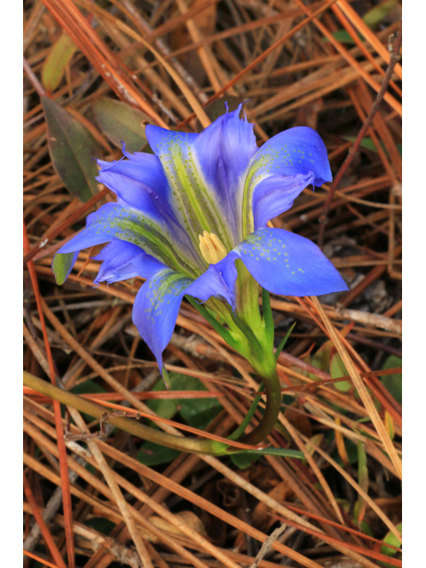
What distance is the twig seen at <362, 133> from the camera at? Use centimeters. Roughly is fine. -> Roughly 18 cm
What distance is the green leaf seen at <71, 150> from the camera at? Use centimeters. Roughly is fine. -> Roughly 19 cm
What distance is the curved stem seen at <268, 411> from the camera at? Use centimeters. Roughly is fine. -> Roughly 15 cm
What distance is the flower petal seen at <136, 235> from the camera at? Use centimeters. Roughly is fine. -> Roughly 14 cm
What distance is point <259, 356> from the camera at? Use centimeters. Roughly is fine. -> Roughly 14 cm
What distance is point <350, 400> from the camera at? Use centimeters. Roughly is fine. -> Roughly 17 cm
